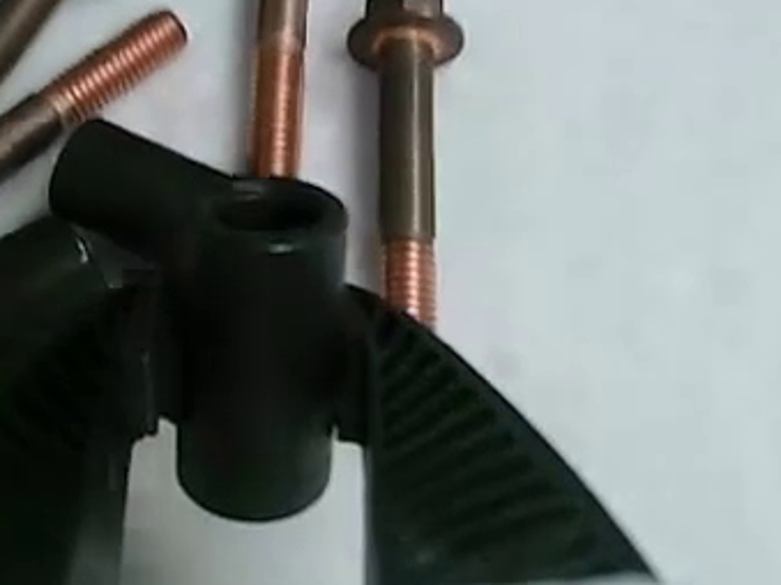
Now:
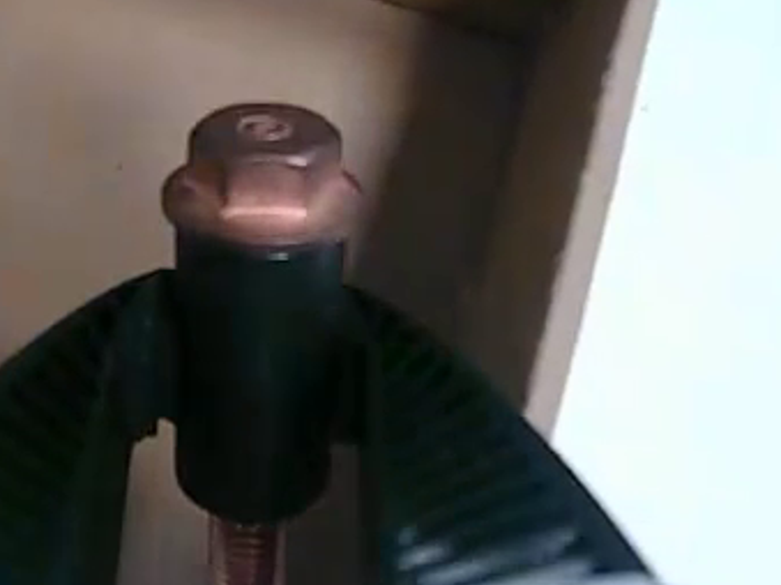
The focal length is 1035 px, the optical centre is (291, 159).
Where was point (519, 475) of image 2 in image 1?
on the gripper
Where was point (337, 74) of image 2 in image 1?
out of view
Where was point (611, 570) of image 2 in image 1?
on the gripper
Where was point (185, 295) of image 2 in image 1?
on the gripper
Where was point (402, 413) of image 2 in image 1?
on the gripper
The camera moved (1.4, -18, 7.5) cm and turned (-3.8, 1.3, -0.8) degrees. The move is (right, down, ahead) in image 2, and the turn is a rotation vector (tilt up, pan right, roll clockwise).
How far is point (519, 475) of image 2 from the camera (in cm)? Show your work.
Match in image 1: it moves with the camera, so can't triangulate
Depth by eye ≈ 9.6 cm
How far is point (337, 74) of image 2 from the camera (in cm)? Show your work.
Match in image 1: out of view, so can't triangulate
Depth by eye ≈ 20.4 cm
